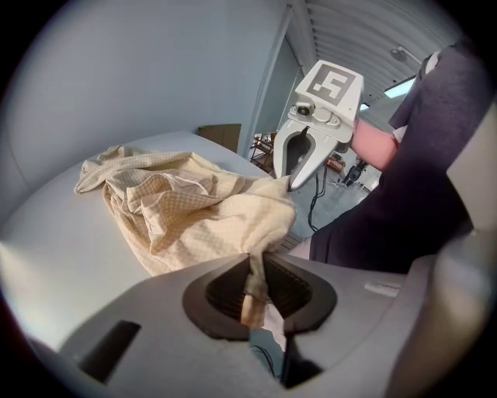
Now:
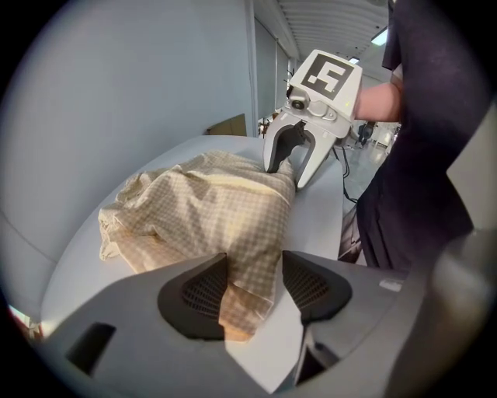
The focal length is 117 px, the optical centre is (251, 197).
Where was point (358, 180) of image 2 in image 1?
[331, 215]
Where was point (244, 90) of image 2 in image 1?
[247, 103]
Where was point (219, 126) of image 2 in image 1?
[212, 128]
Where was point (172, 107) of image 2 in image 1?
[173, 100]
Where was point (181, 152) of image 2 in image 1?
[162, 140]
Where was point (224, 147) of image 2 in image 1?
[192, 146]
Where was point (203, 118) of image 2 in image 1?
[199, 117]
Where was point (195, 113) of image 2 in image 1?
[192, 110]
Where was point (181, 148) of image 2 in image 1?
[164, 137]
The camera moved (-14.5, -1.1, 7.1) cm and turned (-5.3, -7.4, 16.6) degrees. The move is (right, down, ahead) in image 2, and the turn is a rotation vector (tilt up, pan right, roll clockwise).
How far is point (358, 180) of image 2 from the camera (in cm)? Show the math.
Same point in image 1: (331, 215)
Lens distortion: too large to triangulate
Estimated depth ≈ 178.2 cm
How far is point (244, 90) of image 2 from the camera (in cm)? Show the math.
Same point in image 1: (247, 103)
Lens distortion: too large to triangulate
Estimated depth ≈ 97.4 cm
